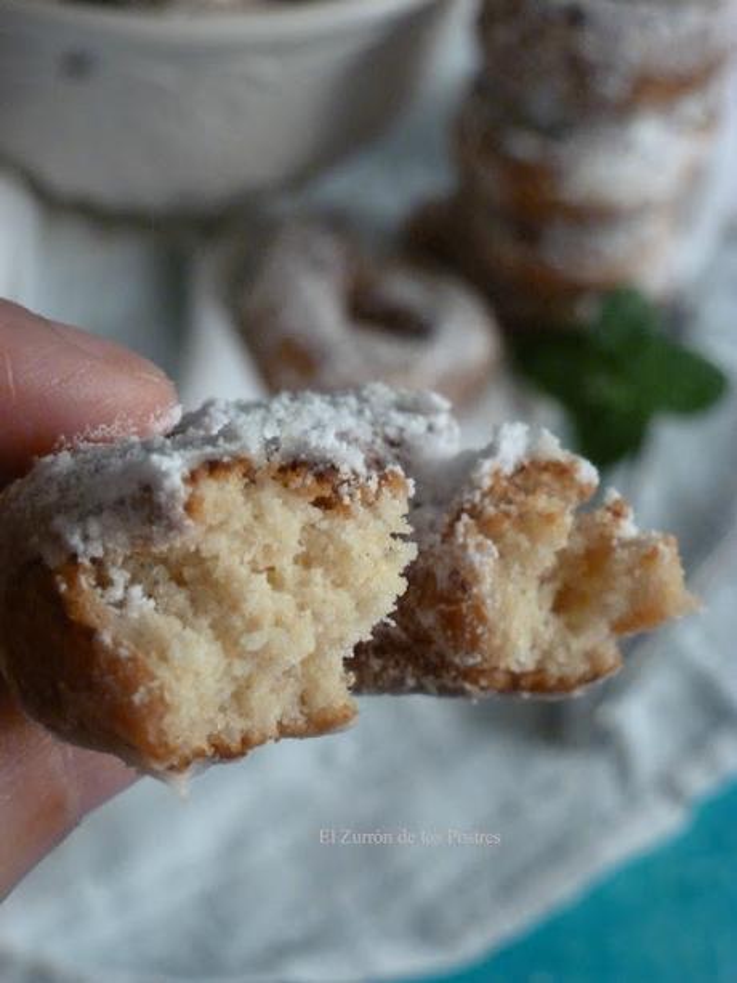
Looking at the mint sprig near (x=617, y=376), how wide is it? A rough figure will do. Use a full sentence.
The real-world width of the mint sprig near (x=617, y=376) is close to 48 millimeters.
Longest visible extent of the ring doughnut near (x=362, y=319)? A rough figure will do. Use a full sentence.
Measured along its longest side, the ring doughnut near (x=362, y=319) is about 59 millimeters.
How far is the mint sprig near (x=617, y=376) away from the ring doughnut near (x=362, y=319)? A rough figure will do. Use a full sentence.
Taking depth into account, the mint sprig near (x=617, y=376) and the ring doughnut near (x=362, y=319) are 63 millimeters apart.
